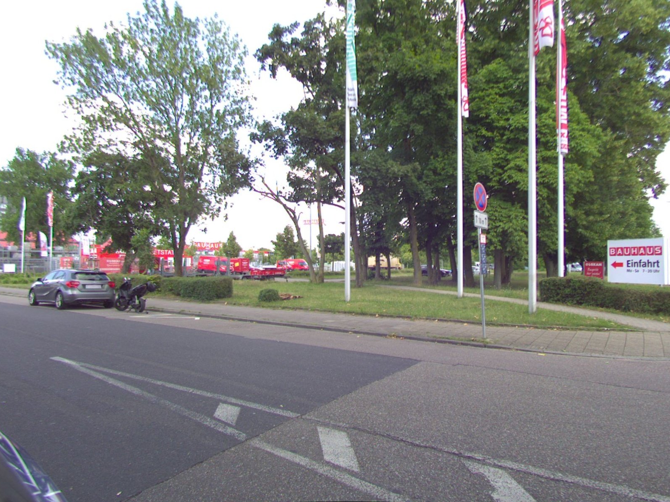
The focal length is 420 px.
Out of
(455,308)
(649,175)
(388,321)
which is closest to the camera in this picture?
(388,321)

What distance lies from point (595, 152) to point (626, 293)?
986 cm

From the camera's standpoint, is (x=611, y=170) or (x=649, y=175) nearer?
(x=611, y=170)

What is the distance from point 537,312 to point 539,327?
146 cm

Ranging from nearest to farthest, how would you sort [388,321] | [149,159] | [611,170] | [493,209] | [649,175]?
1. [388,321]
2. [493,209]
3. [611,170]
4. [149,159]
5. [649,175]

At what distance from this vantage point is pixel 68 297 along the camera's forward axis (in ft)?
48.4

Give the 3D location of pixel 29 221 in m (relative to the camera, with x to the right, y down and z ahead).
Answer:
(-53.19, -4.94, 74.71)

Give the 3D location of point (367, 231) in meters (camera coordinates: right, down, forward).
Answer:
(2.40, -1.45, 30.96)

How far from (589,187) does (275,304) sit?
20.8 m

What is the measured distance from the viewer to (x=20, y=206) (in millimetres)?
71581

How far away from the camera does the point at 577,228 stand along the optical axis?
22.9m

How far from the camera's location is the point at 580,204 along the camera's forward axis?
26516 mm

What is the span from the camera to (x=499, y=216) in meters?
19.6

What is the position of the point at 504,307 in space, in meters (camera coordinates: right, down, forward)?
(5.28, 1.71, 12.84)

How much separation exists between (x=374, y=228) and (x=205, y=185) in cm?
1296

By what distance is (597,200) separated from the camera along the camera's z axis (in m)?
25.5

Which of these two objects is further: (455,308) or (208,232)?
(208,232)

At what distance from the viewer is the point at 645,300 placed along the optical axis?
11642 mm

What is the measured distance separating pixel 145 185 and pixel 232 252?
116 feet

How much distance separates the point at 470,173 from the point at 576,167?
15.6 feet

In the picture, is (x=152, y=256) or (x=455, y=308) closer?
(x=455, y=308)

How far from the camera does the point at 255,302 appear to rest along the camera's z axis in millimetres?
15599

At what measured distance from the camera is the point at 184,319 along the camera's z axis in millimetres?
13037
